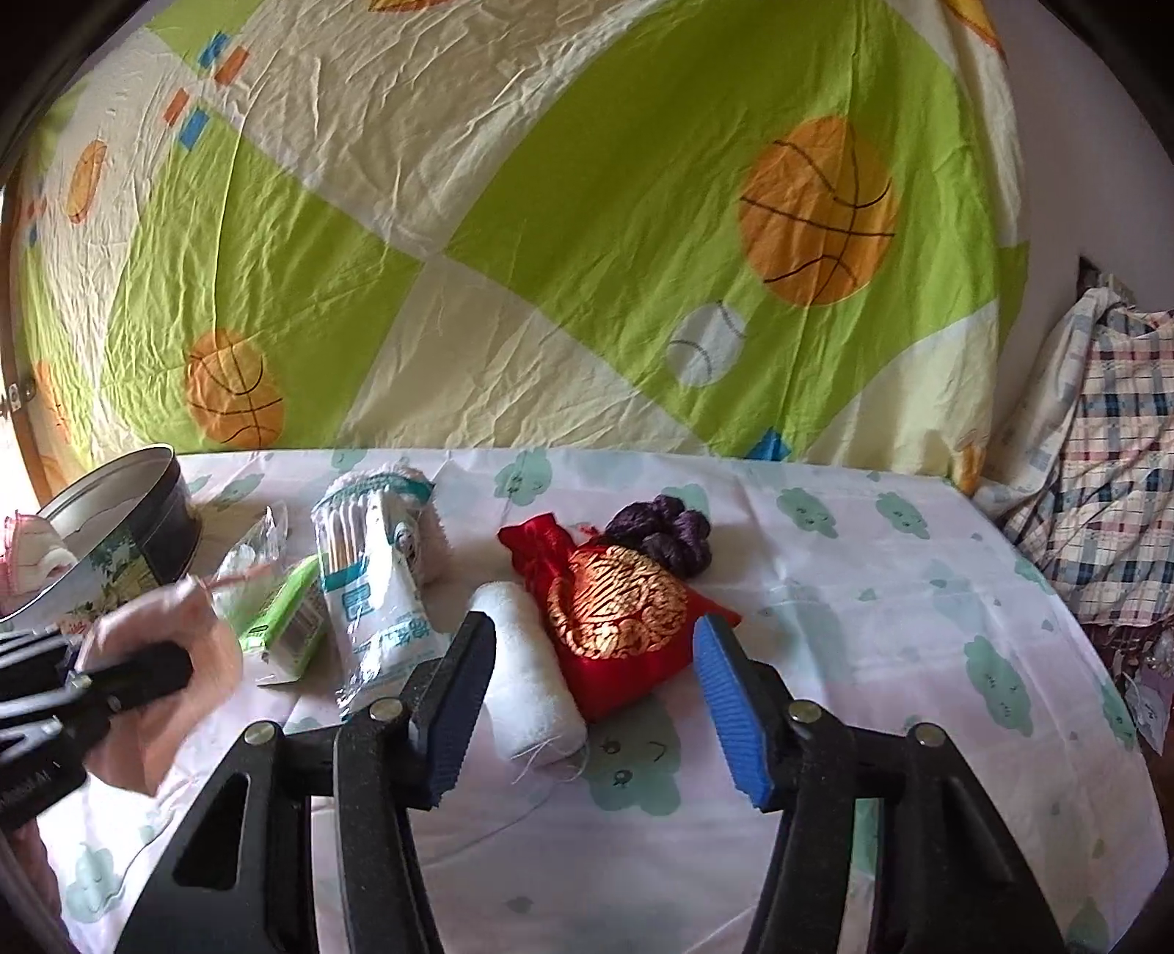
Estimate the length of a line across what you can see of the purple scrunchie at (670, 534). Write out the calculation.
Physical size ≈ 5.7 cm
Edge pixels: (622, 508), (711, 555)
Size in the image = √((711 - 622)² + (555 - 508)²) = 101 px
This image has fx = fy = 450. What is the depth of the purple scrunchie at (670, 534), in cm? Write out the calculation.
Depth = focal length × physical size / size in the image = 450 × 5.7 / 101 = 25.4 cm
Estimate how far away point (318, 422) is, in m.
0.381
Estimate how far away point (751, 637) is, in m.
0.209
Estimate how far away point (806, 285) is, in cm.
29.0
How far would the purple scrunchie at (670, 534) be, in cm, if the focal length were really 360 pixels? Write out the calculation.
Depth = focal length × physical size / size in the image = 360 × 5.7 / 101 = 20.3 cm
